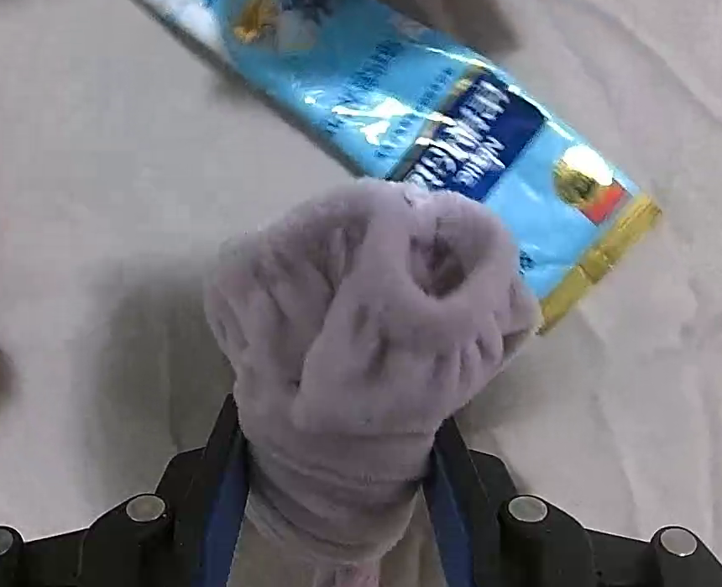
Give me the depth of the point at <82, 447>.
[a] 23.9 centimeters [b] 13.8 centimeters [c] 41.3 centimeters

[b]

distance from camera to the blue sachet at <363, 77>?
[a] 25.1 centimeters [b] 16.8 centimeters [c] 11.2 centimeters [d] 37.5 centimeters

[c]

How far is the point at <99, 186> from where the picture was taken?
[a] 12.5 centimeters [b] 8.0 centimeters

[a]

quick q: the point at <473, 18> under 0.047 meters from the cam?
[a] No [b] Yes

[a]

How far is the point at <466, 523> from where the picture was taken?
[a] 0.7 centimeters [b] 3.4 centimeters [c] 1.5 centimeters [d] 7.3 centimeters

[d]

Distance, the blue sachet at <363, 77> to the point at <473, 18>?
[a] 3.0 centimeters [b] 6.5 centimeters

[a]

